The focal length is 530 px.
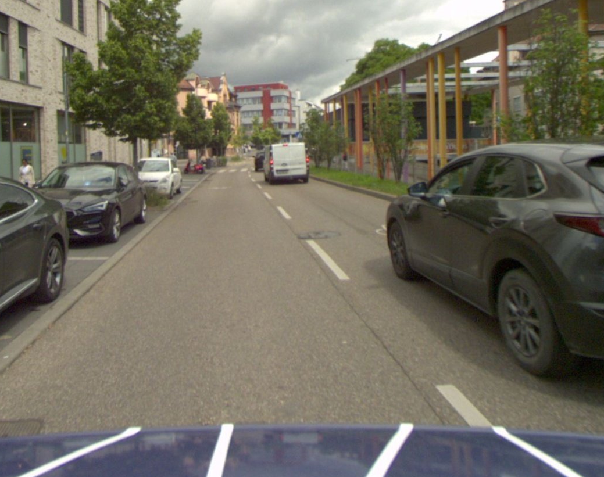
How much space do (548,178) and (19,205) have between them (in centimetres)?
470

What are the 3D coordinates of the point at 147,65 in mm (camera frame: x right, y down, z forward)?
(-4277, -4645, 13400)

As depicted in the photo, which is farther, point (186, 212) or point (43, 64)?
point (43, 64)

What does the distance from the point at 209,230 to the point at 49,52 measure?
15675 millimetres

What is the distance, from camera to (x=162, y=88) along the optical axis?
44.4 ft

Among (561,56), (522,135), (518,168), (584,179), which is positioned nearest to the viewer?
(584,179)

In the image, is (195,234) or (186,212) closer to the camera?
(195,234)

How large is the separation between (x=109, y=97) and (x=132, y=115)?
44.4 inches

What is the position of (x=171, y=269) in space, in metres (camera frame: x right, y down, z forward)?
(-2.00, 0.45, 7.78)

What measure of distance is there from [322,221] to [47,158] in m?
15.8

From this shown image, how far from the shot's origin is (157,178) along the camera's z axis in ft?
59.4

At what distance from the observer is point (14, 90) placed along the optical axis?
18.6 m

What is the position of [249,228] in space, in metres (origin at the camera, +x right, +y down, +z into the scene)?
(-1.14, -0.22, 10.59)

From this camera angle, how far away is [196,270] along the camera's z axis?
7611 mm

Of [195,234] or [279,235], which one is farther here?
[195,234]

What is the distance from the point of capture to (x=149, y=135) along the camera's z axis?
13.9 meters

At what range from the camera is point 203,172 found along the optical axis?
40158 millimetres

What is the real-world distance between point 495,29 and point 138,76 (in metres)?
13.2

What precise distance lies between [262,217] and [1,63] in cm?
1391

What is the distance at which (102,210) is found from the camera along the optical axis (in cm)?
865

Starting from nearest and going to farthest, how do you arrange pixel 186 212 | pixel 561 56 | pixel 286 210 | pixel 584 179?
pixel 584 179 → pixel 561 56 → pixel 286 210 → pixel 186 212

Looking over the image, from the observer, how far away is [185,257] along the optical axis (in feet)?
28.3

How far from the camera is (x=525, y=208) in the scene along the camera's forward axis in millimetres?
4138
